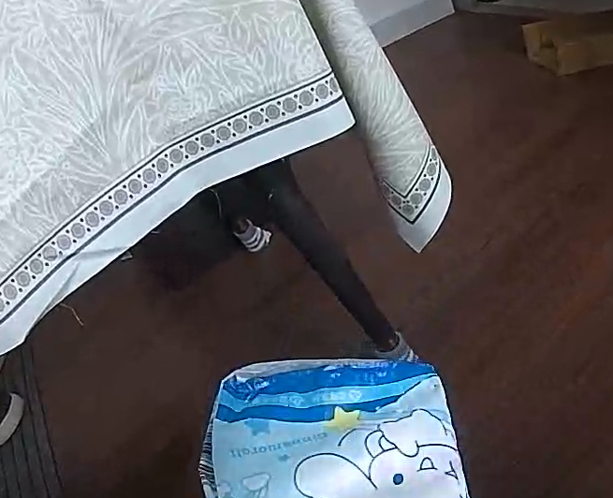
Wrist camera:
The camera is separated from the point at <308, 118> by 0.453 metres.
From the lens, the point at <81, 337> is about 1.240 metres away.
Measured from the camera, the point at <140, 387> is 1.021 metres away.
The depth of the point at <92, 372> is 1.118 metres.
